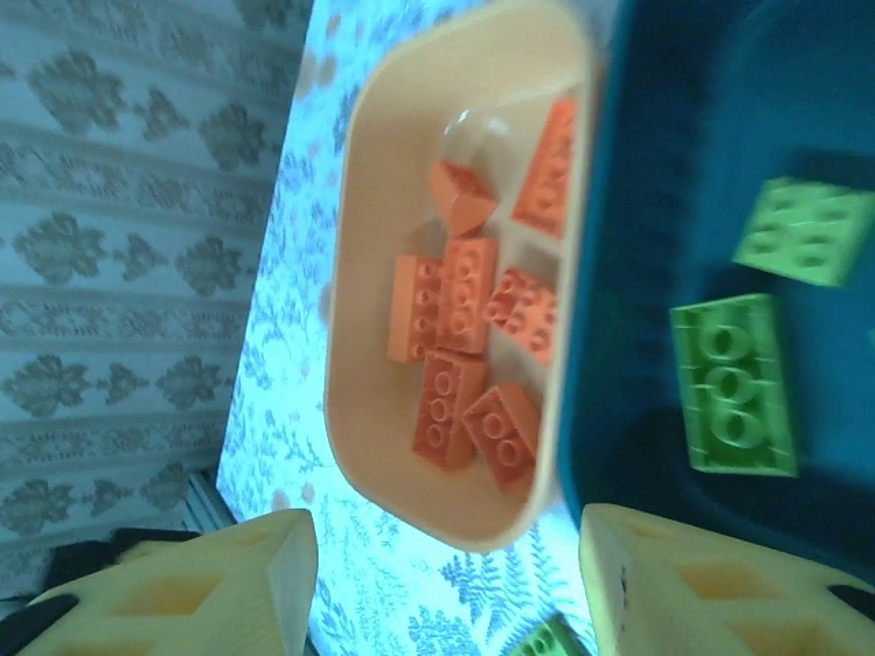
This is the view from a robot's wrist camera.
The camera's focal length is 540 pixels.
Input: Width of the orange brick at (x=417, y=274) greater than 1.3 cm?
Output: Yes
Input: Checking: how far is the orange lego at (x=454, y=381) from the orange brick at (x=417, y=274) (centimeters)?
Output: About 6.7 cm
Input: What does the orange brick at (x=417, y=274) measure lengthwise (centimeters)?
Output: About 6.3 cm
